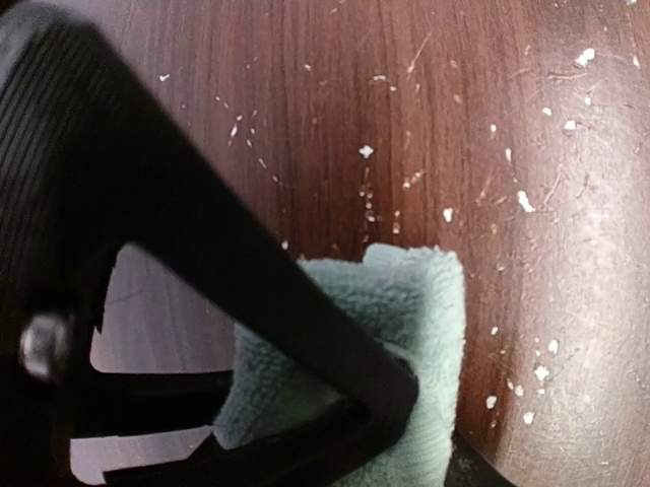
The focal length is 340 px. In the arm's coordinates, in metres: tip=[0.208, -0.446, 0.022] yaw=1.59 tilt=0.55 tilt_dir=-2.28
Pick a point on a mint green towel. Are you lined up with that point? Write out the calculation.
Mint green towel: at (404, 294)
Where the gripper would land: (352, 412)
Gap right in the picture ≈ 0.018 m
Gap up in the picture ≈ 0.044 m
Picture right, in the arm's axes = (cos(yaw), sin(yaw)) = (cos(1.59), sin(1.59)) = (-0.019, 1.000)
Picture up, in the arm's axes = (-sin(yaw), cos(yaw)) = (-1.000, -0.019)
Move = gap right × picture right + gap up × picture up = 0.018 × (-0.019, 1.000) + 0.044 × (-1.000, -0.019) = (-0.044, 0.017) m
Target = tip + move = (0.208, -0.446) + (-0.044, 0.017) = (0.164, -0.429) m
Length of the move = √((-0.044)² + 0.017²) = 0.047 m
Lined up (within 0.02 m)? 0.047 ≥ 0.02, so no
